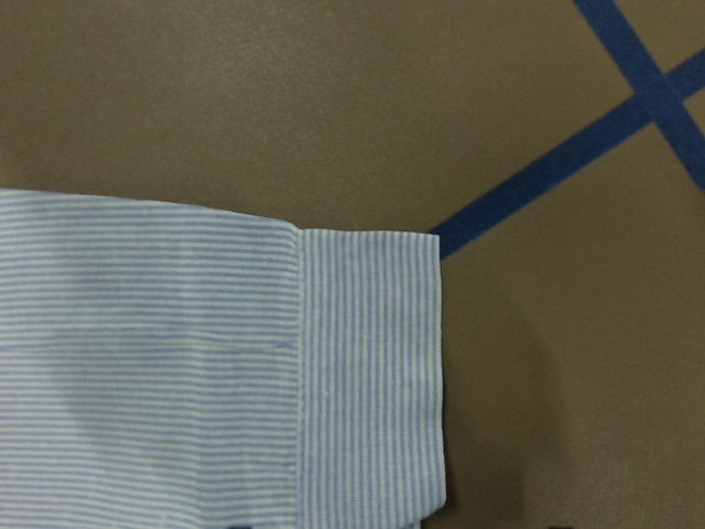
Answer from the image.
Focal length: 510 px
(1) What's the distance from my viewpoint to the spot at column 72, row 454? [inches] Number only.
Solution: 6.3
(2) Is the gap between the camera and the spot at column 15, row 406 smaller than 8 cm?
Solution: No
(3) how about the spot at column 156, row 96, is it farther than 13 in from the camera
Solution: No
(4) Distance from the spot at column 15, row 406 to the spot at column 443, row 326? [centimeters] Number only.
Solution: 13.9
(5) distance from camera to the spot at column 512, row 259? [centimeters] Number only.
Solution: 16.0
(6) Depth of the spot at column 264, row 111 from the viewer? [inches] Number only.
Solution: 6.5
